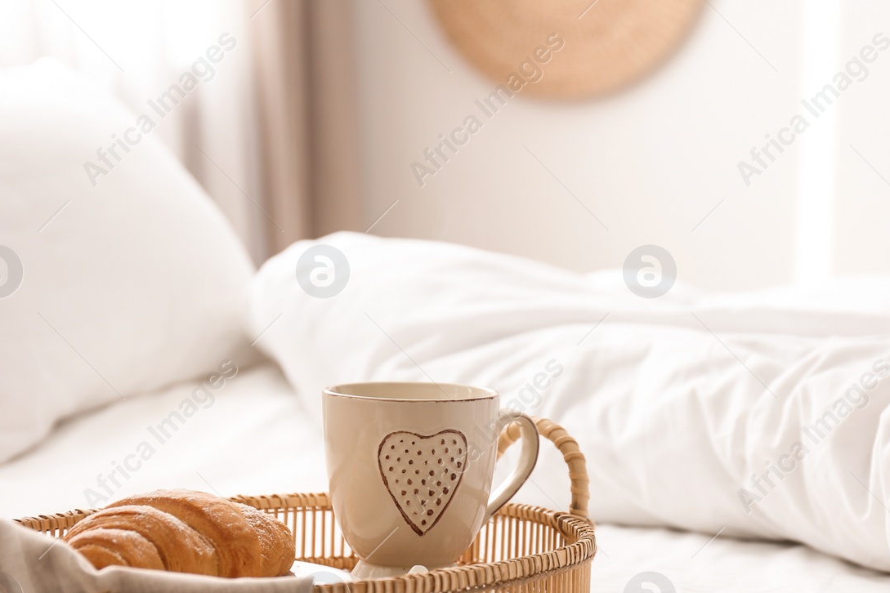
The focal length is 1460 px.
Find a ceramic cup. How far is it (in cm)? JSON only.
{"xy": [415, 468], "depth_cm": 82.3}
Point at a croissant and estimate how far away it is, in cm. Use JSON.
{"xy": [185, 537], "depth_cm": 75.9}
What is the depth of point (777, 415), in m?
1.072
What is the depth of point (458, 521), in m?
0.846
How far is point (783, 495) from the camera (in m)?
1.060
